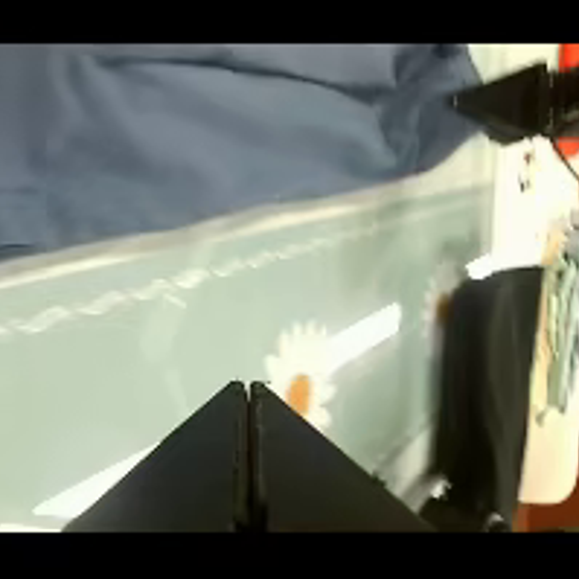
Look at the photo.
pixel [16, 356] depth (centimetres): 29.8
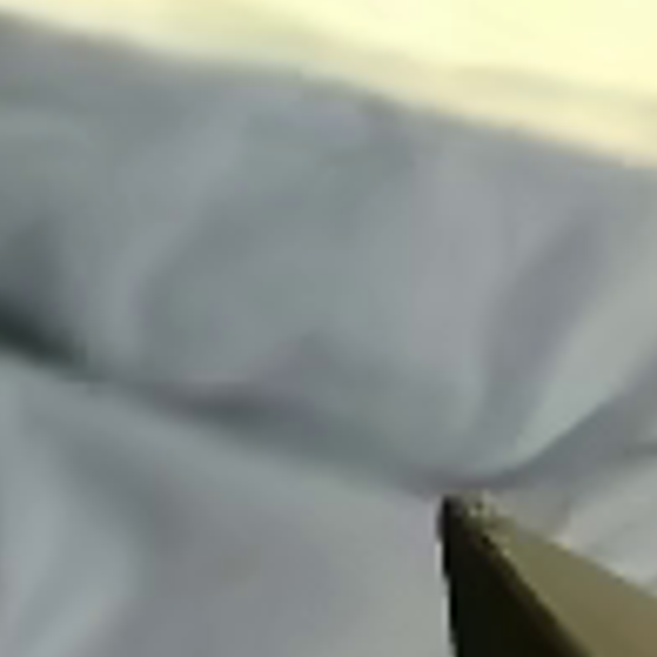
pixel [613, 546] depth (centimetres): 39.9
